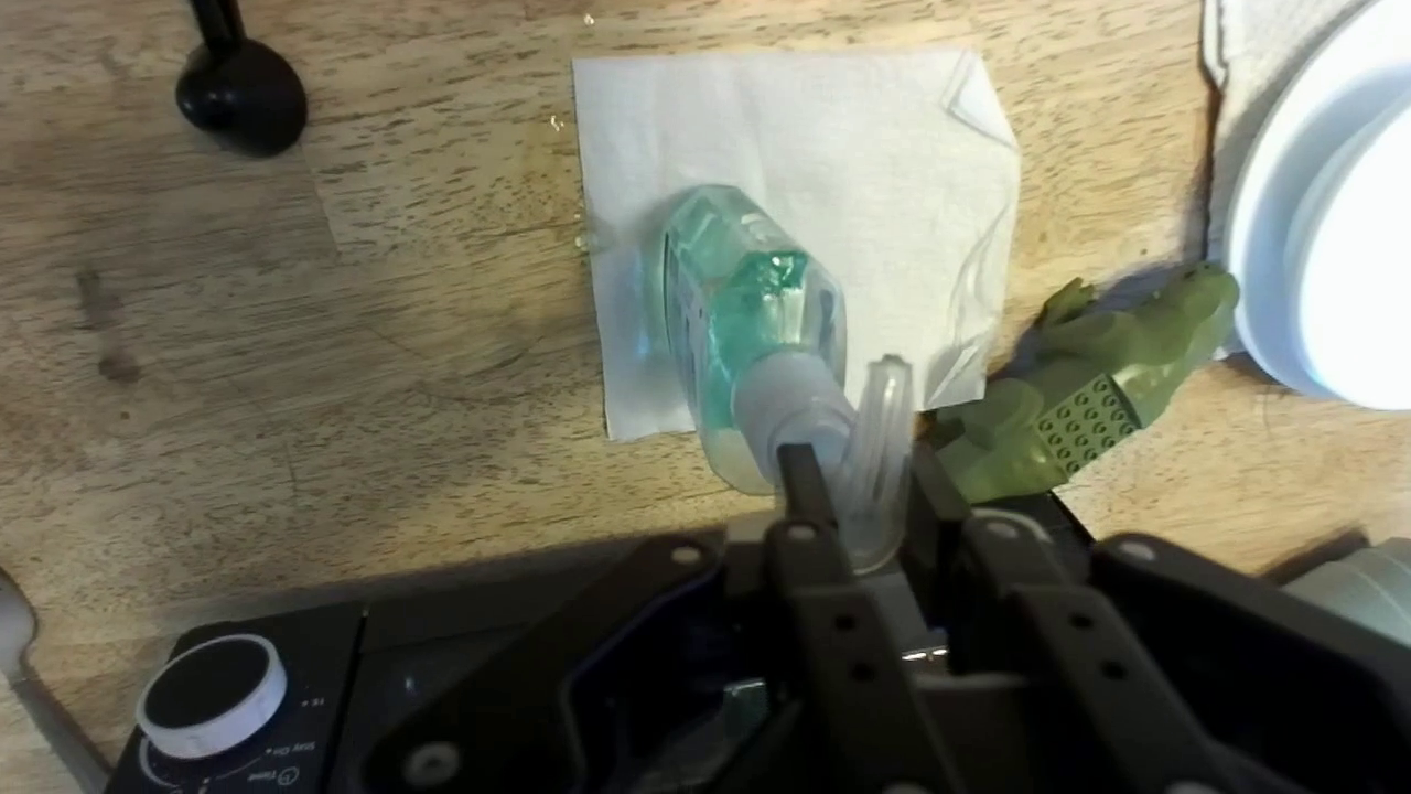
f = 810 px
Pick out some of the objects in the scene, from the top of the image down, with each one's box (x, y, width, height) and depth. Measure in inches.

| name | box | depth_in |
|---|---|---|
| white cloth | [1203, 0, 165, 260] | 11.9 |
| black plastic utensil | [175, 0, 133, 157] | 9.5 |
| white bowl | [1225, 0, 186, 399] | 11.8 |
| white cloth | [574, 49, 446, 391] | 12.0 |
| clear pump bottle | [664, 185, 248, 385] | 8.0 |
| green crocodile toy | [928, 264, 311, 240] | 11.8 |
| metal spoon | [0, 571, 110, 223] | 12.8 |

